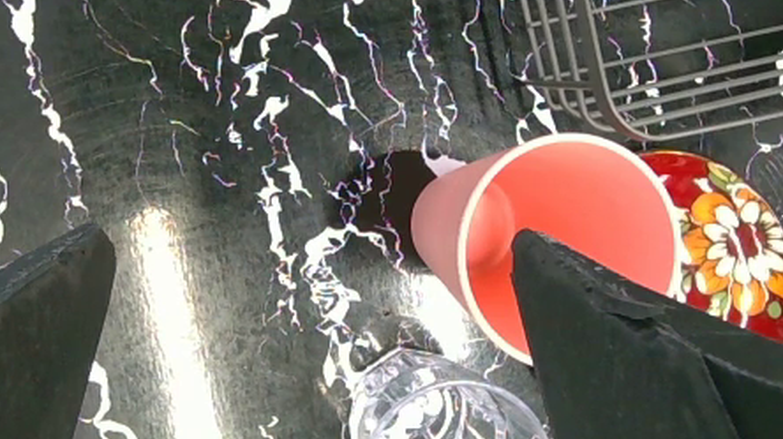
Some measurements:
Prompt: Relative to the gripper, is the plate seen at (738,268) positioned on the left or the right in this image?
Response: Right

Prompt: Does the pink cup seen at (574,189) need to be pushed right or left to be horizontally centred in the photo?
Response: Left

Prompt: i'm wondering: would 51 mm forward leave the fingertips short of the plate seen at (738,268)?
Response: Yes

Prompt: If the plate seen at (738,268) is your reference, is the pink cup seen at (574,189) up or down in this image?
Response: Up

